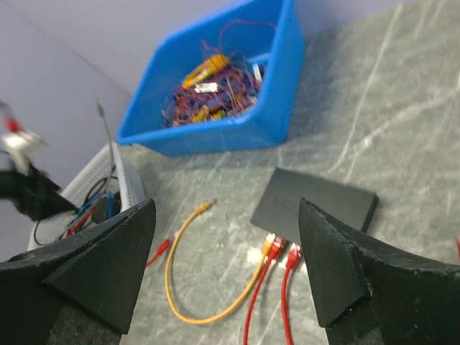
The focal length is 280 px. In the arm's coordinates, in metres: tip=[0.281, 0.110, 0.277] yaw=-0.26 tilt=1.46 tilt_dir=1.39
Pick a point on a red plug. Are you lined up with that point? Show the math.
Red plug: pixel (295, 256)
Spot straight below the gripper: (366, 285)
Offset right in the picture ≈ -0.080 m
Offset up in the picture ≈ 0.043 m
Picture right, in the arm's axes = (cos(yaw), sin(yaw)) = (cos(-0.26), sin(-0.26)) = (0.966, -0.257)
Picture up, in the arm's axes = (-sin(yaw), cos(yaw)) = (0.257, 0.966)
Move = offset right * picture right + offset up * picture up = -0.080 * (0.966, -0.257) + 0.043 * (0.257, 0.966) = (-0.066, 0.062) m
Target = tip + move = (0.281, 0.110) + (-0.066, 0.062) = (0.215, 0.172) m
Length of the move = sqrt((-0.066)^2 + 0.062^2) = 0.091 m
Lined up (within 0.02 m)? 0.091 >= 0.02, so no
